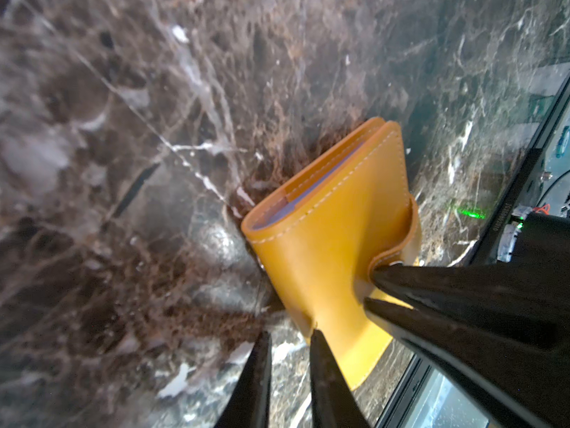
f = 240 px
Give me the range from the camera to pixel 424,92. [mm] approx. 127 millimetres
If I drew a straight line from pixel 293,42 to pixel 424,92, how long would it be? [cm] approx. 8.7 centimetres
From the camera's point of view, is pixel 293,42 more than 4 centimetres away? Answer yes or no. yes
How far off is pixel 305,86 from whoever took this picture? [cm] approx. 8.6 centimetres
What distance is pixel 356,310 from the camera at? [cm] approx. 10.7 centimetres
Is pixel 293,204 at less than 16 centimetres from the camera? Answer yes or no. yes
